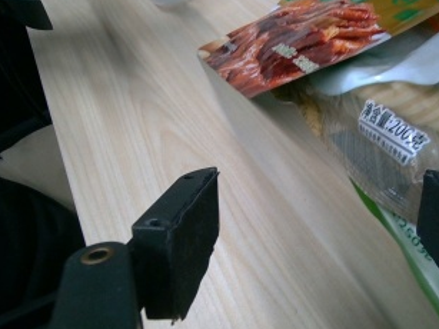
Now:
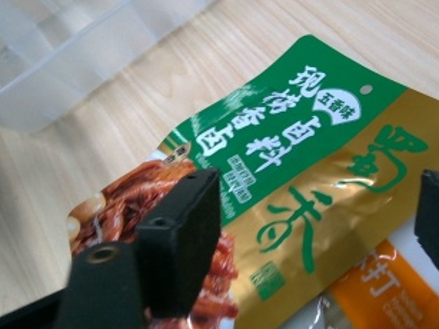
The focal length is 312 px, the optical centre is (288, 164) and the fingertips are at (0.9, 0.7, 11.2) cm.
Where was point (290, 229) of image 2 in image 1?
out of view
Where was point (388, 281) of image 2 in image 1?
out of view
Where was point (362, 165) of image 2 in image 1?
out of view
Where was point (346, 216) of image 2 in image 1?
out of view
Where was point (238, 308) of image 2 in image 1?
[385, 29]
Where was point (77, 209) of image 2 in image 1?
[206, 46]
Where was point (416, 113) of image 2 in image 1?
out of view
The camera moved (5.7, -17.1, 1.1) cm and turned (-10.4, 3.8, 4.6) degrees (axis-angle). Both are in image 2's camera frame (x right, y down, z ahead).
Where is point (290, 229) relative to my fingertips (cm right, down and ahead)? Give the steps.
In image 1: out of view, so can't triangulate
Depth by eye ≈ 15.5 cm
Right of the camera = (x − centre x) × depth ÷ focal length = (290 − 288) × 15.5 ÷ 312 = 0.1 cm
Down from the camera = (y − centre y) × depth ÷ focal length = (229 − 164) × 15.5 ÷ 312 = 3.2 cm
From the fingertips = (right, down, depth) − fingertips = (0.1, 3.2, 15.5) − (0.9, 0.7, 11.2) = (-0.8, 2.5, 4.3) cm
Between the fingers? no
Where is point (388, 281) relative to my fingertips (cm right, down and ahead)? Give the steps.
In image 1: out of view, so can't triangulate
Depth by eye ≈ 13.8 cm
Right of the camera = (x − centre x) × depth ÷ focal length = (388 − 288) × 13.8 ÷ 312 = 4.4 cm
Down from the camera = (y − centre y) × depth ÷ focal length = (281 − 164) × 13.8 ÷ 312 = 5.2 cm
From the fingertips = (right, down, depth) − fingertips = (4.4, 5.2, 13.8) − (0.9, 0.7, 11.2) = (3.5, 4.5, 2.6) cm
Between the fingers? no
